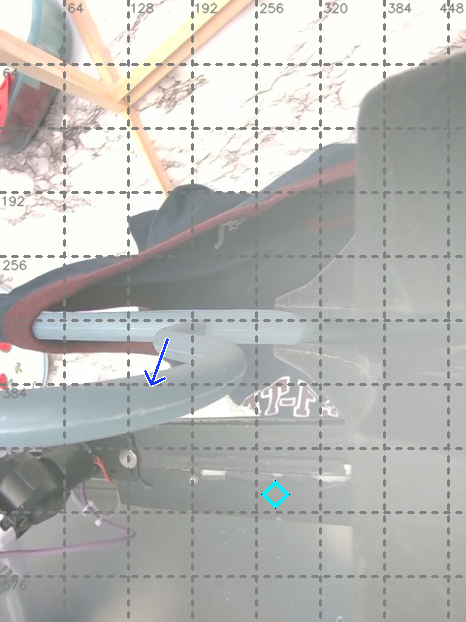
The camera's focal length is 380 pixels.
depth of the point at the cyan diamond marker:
46 cm.
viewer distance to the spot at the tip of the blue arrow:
6 cm.
